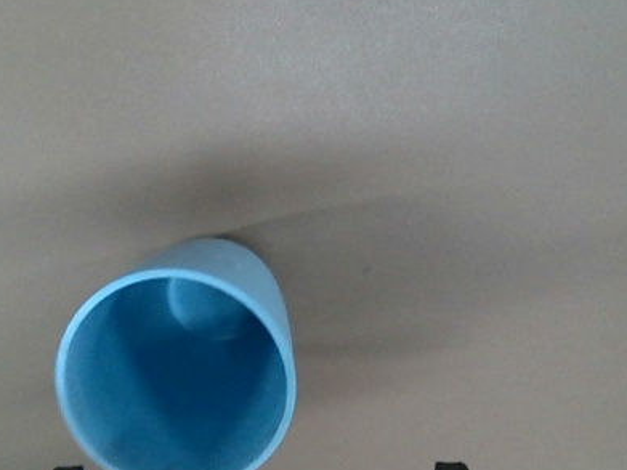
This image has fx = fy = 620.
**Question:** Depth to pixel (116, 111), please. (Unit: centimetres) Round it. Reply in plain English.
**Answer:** I'd estimate 29 centimeters.

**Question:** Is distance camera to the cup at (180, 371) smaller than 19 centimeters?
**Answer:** No.

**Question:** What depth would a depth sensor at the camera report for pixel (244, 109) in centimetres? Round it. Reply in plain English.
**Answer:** That's 29 centimeters.

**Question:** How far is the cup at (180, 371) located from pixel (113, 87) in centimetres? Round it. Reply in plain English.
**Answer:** Around 13 centimeters.

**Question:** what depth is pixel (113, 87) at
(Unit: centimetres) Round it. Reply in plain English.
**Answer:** Somewhere near 28 centimeters.

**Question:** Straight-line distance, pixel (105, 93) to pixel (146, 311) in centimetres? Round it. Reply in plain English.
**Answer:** approx 10 centimeters

